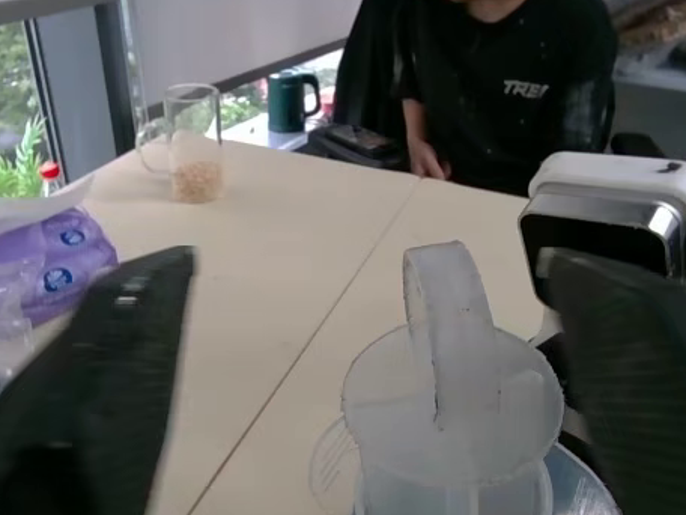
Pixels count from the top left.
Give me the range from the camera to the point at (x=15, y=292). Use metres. Estimated at 0.389 metres.
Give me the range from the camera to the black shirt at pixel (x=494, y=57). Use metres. Estimated at 0.988 metres.
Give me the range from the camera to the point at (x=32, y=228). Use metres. Estimated at 0.440 metres.
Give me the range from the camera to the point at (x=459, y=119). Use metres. Estimated at 1.057 metres.
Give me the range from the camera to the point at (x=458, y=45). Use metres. Estimated at 1.011 metres.
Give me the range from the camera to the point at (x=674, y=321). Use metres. Estimated at 0.073 metres.
